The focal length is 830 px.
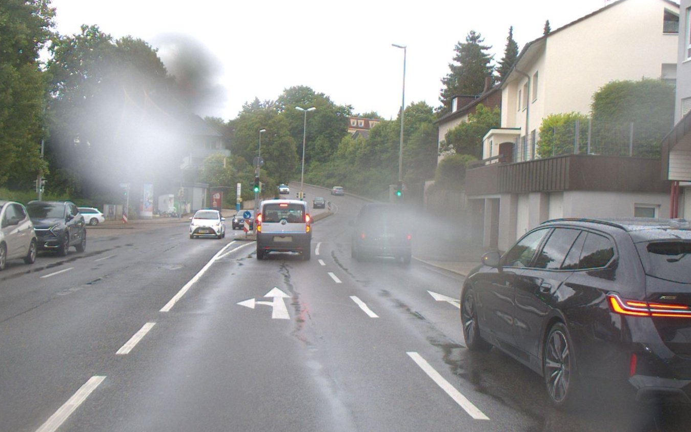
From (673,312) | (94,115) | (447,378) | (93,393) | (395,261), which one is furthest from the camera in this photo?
(94,115)

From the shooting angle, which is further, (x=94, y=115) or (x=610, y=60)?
(x=94, y=115)

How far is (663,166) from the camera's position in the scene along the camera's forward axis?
22.8 m

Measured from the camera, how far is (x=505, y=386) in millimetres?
7509

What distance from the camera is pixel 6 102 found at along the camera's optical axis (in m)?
29.4

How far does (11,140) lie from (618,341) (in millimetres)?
28822

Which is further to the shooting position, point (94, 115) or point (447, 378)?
point (94, 115)

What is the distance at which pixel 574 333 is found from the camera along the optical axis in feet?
21.8

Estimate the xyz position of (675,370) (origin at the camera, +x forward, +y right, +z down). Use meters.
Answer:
(5.44, 2.11, 0.94)

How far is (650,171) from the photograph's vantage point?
27.9 m

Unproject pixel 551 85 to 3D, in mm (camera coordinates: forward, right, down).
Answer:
(38443, 9425, -5671)

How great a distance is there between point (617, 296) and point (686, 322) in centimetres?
46

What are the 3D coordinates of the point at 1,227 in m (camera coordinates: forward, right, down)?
(19.08, -8.11, 0.26)

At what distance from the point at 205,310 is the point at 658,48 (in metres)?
31.3

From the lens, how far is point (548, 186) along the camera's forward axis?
29.4 m

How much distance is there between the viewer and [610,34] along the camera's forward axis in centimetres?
3818

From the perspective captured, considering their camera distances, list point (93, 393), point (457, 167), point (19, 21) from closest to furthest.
point (93, 393)
point (19, 21)
point (457, 167)

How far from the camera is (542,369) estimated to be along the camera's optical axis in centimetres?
746

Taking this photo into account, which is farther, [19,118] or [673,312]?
[19,118]

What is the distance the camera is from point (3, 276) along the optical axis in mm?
17444

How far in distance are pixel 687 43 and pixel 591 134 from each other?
13.8 feet

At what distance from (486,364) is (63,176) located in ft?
224

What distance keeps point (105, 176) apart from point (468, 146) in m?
34.8
